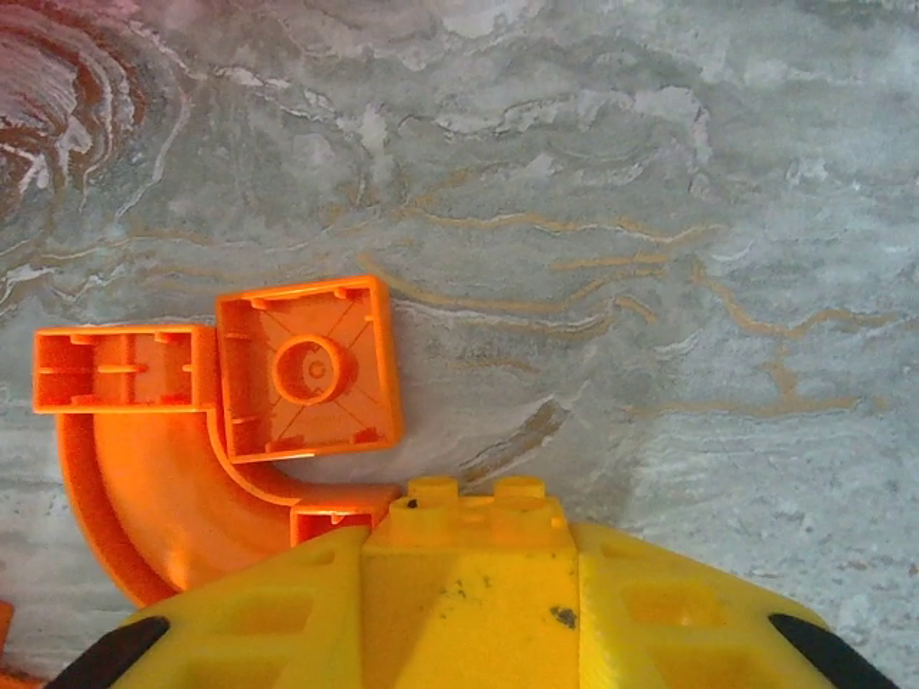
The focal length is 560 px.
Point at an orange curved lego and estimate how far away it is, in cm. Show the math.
Location: (174, 437)
Opposite edges: (63, 473), (399, 411)
Span in pixels = sqrt((399 - 63)^2 + (473 - 411)^2) = 342 px
Actual span: about 7.2 cm
Distance from the camera = focal length * actual span / span in pixels = 560 * 7.2 / 342 = 11.8 cm
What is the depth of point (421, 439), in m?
0.11
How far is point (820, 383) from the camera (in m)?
0.11
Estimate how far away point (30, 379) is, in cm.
12.4
